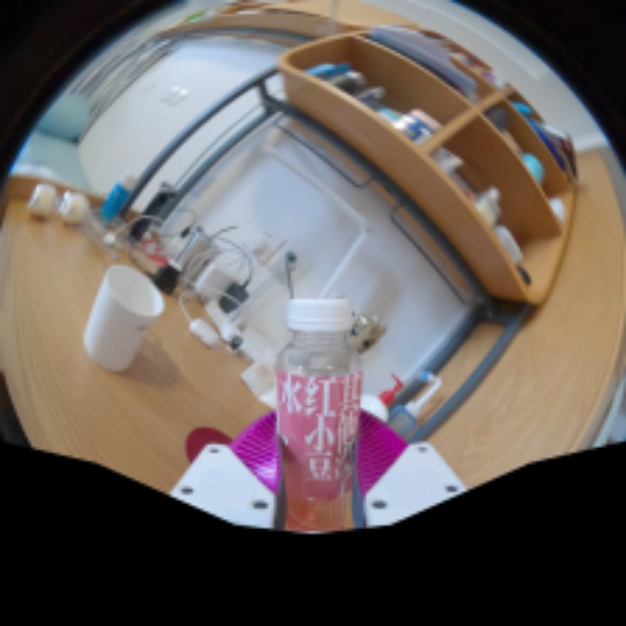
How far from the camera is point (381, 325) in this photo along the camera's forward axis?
18.84 inches

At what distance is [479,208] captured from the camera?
0.347 metres

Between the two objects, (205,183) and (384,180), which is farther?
(205,183)

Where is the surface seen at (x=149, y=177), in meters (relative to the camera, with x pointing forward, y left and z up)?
(0.384, 0.365, 0.299)

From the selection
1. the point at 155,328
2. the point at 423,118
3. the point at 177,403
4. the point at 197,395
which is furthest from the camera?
the point at 423,118

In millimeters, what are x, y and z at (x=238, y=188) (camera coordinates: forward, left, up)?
(584, 204, 336)

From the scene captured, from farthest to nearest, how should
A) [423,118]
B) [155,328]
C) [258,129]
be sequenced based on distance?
[258,129]
[423,118]
[155,328]

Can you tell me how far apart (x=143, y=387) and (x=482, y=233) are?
57.9 centimetres

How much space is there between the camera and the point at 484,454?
0.287 m

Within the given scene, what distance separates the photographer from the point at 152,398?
21.6 centimetres

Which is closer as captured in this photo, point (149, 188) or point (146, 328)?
point (146, 328)

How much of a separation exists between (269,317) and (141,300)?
0.400m

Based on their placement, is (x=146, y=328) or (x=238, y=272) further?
(x=238, y=272)

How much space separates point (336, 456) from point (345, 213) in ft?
1.941

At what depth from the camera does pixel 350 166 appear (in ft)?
1.749

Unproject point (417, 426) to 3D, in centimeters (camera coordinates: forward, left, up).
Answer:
(48.4, -24.0, -26.4)

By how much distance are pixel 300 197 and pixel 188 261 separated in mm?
324

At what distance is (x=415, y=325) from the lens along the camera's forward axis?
62.8 centimetres

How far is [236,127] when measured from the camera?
552mm

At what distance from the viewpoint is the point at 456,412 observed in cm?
43.3

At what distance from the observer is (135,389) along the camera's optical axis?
202mm

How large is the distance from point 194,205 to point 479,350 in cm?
86.3

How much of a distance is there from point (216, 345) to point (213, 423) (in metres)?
0.187
